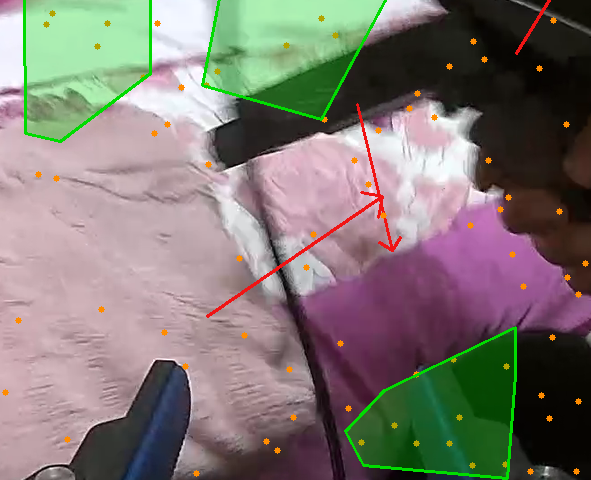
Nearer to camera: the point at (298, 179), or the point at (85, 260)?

the point at (85, 260)

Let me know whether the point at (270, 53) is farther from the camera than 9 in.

yes

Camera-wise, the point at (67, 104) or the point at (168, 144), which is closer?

the point at (168, 144)

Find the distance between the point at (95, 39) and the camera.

19.2 in

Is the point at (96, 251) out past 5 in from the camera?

yes

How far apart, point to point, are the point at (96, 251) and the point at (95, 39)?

13.5 in

